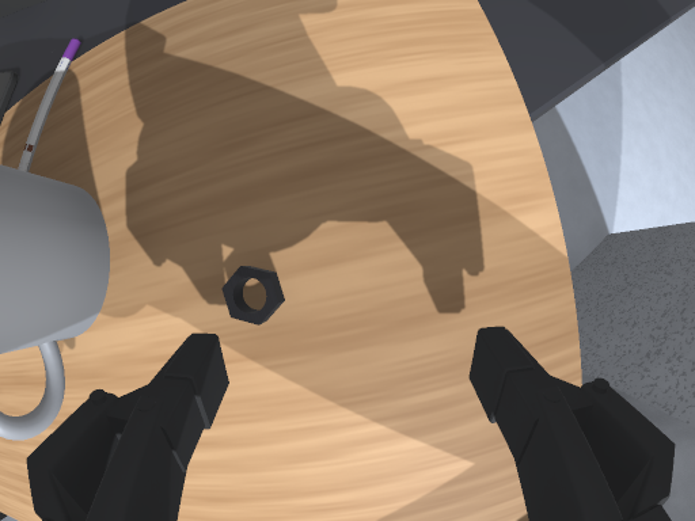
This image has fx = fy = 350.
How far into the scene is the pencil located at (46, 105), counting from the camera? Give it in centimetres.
I'd say 13.3 cm.

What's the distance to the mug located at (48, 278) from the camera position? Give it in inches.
That's 3.7 in.

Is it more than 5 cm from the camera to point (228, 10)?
yes

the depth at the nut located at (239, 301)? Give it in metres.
0.124 m, roughly.

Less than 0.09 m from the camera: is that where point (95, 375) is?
no

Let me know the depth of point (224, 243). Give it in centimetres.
It's 13.0 cm away.

